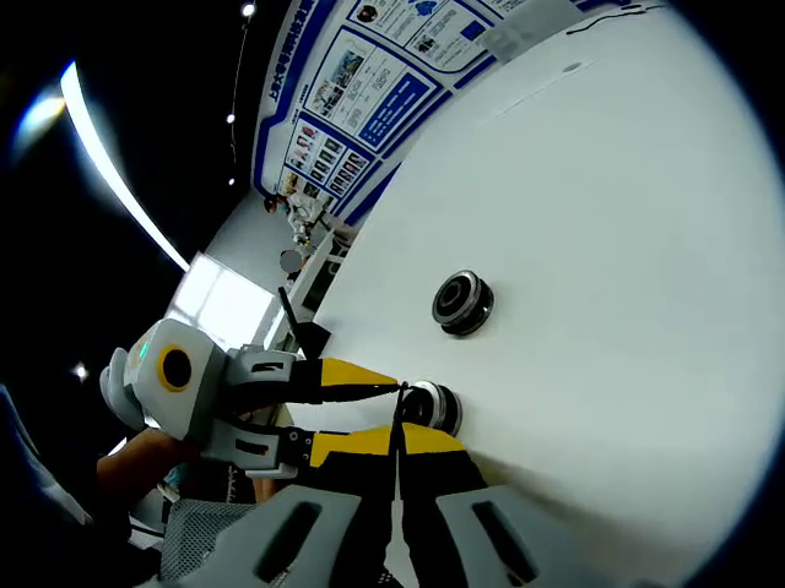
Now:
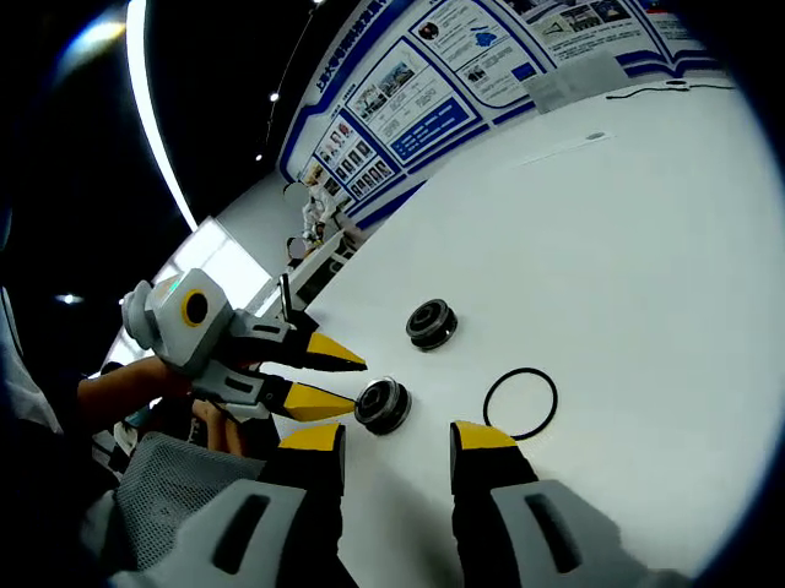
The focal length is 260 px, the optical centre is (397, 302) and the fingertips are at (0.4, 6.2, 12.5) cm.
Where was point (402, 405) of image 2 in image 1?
[452, 414]
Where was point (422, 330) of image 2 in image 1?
[454, 313]
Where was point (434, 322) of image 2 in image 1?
[467, 301]
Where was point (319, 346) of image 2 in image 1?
[335, 375]
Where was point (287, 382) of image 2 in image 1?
[307, 434]
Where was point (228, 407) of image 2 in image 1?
[248, 474]
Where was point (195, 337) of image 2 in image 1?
[187, 402]
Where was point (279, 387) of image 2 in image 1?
[298, 442]
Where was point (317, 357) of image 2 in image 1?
[335, 388]
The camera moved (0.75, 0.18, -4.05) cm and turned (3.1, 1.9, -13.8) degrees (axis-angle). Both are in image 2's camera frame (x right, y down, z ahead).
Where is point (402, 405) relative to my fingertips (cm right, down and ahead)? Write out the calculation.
In image 1: (452, 414)
Lens distortion: small
With the camera's turn undone = (452, 414) rotated by (-3.1, -1.9, 13.8) degrees = (414, 440)
Shift in y = 440 − 405 = 35 px
Pixels from centre = 440 − 302 = 138 px
Depth = (focal length × move down − pixels from centre × move ahead) ÷ shift = (260 × 0.18 − 138 × (-4.05)) ÷ 35 = (46.8 − (-558.9)) ÷ 35 = 605.7 ÷ 35 = 17.3 cm
Right of the camera ≈ 0.3 cm
Down from the camera ≈ 7.2 cm
Offset = (right, down, depth) − fingertips = (0.3, 7.2, 17.3) − (0.4, 6.2, 12.5) = (-0.1, 1.0, 4.8) cm
Between the fingers? no
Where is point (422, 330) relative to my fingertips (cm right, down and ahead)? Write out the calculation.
In image 1: (454, 313)
Lens distortion: too large to triangulate
Depth by eye ≈ 20.8 cm
Right of the camera = (x − centre x) × depth ÷ focal length = (422 − 397) × 20.8 ÷ 260 = 2.0 cm
Down from the camera = (y − centre y) × depth ÷ focal length = (330 − 302) × 20.8 ÷ 260 = 2.2 cm
Offset = (right, down, depth) − fingertips = (2.0, 2.2, 20.8) − (0.4, 6.2, 12.5) = (1.6, -4.0, 8.3) cm
Between the fingers? no
